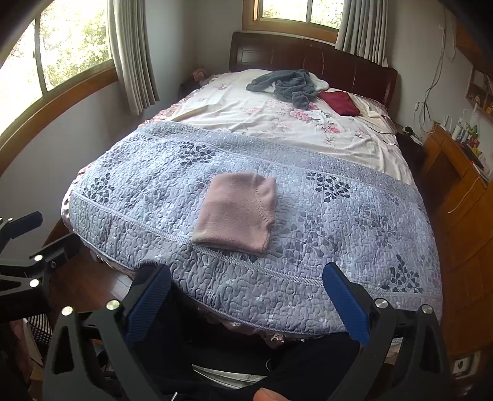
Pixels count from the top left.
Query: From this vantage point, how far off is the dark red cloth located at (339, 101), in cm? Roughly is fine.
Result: I'd say 123 cm.
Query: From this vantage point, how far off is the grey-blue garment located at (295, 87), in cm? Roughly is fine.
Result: I'd say 123 cm.
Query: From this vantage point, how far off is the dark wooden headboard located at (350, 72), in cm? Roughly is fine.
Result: I'd say 131 cm.
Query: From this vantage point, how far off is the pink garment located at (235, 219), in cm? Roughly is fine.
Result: I'd say 53 cm.
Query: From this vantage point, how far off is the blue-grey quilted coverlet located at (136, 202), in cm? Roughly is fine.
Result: I'd say 58 cm.
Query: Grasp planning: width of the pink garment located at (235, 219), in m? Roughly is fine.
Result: Looks like 0.22 m.
